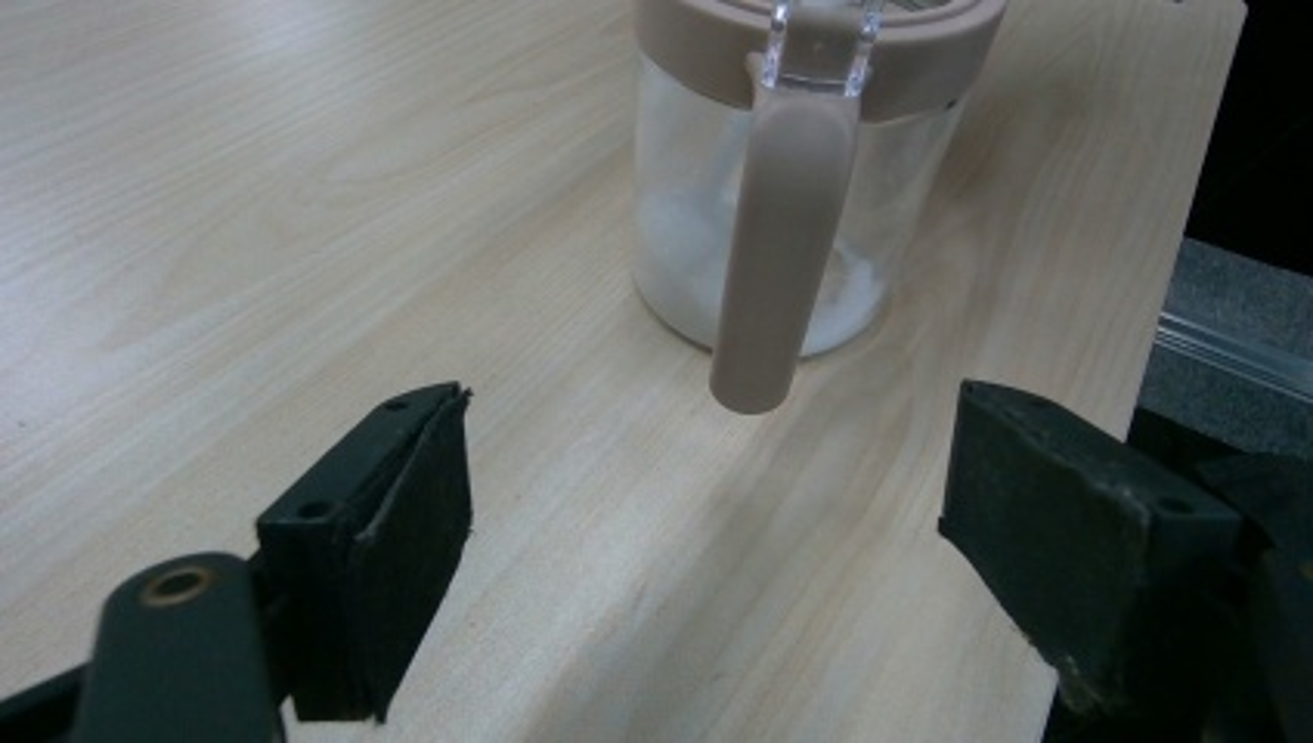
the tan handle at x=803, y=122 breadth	1.8 centimetres
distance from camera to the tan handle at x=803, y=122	11.1 centimetres
